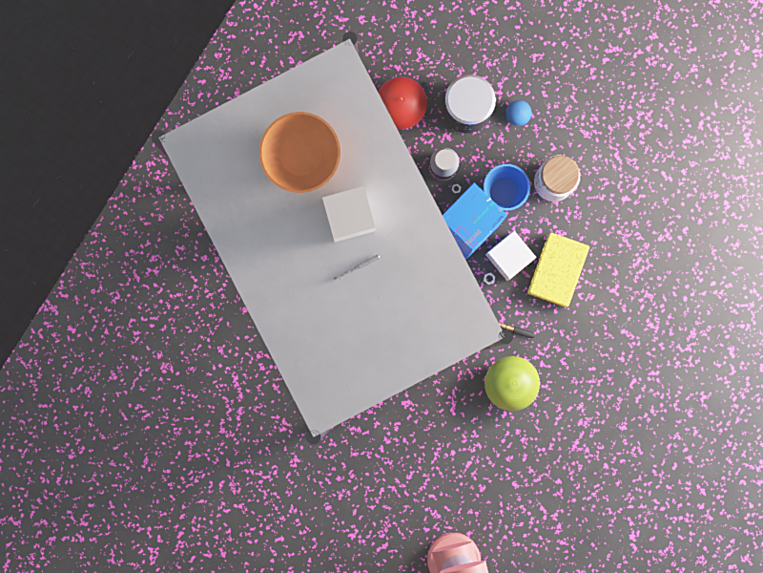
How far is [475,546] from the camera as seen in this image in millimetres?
2809

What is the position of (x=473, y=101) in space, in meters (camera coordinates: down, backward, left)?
(-0.272, -2.762, -0.136)

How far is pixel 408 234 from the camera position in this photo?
7.413 feet

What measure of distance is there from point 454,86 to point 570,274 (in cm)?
33.5

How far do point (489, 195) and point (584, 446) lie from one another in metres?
0.408

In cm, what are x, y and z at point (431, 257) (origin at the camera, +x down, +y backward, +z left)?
(-3.5, -225.8, -6.0)

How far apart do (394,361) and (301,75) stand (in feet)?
1.191

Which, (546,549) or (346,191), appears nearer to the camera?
(346,191)

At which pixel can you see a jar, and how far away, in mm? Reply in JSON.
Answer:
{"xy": [556, 178], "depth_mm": 2756}

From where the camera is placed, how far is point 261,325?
7.395ft

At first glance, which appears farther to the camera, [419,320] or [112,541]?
[112,541]

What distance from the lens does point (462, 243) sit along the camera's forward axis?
8.825 ft

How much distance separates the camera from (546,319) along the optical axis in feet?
9.375

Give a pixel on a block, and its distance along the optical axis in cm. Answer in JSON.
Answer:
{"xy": [349, 214], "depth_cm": 220.9}

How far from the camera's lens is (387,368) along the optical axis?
88.65 inches

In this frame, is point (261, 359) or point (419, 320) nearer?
point (419, 320)

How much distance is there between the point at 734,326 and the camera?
285.7 centimetres

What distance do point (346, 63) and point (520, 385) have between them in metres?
0.703

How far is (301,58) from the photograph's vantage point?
2876 mm
